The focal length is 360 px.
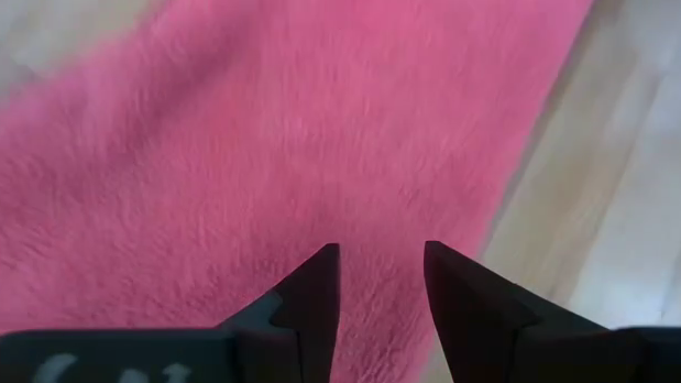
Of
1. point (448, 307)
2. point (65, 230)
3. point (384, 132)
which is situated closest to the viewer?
point (448, 307)

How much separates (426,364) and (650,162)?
14.5 centimetres

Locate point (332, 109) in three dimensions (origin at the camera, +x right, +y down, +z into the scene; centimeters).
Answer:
(-0.3, -3.0, 13.0)

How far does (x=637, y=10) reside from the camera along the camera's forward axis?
0.179 m

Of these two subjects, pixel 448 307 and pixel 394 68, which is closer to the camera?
pixel 448 307

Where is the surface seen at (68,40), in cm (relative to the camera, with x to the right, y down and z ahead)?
(-8.6, -4.8, 11.4)

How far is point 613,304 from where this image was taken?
146 millimetres

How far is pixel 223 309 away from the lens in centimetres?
11.1

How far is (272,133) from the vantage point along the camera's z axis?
4.88 inches

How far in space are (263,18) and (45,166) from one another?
8.5cm

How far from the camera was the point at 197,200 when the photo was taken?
115 mm

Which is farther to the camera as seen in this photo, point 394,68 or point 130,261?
point 394,68

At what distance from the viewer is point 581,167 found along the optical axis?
154 millimetres

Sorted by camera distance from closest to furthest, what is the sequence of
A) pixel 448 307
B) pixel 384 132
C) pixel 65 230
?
1. pixel 448 307
2. pixel 65 230
3. pixel 384 132

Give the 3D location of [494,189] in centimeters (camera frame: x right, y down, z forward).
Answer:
(6.2, -0.1, 14.1)

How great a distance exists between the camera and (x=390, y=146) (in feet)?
0.438

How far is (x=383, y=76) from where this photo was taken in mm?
138

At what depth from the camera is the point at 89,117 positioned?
0.365 ft

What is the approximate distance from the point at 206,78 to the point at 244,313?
88 millimetres

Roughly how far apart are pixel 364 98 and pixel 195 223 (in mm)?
74

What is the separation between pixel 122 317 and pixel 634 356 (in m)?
0.118

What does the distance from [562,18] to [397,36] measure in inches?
3.43

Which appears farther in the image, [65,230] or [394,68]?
[394,68]
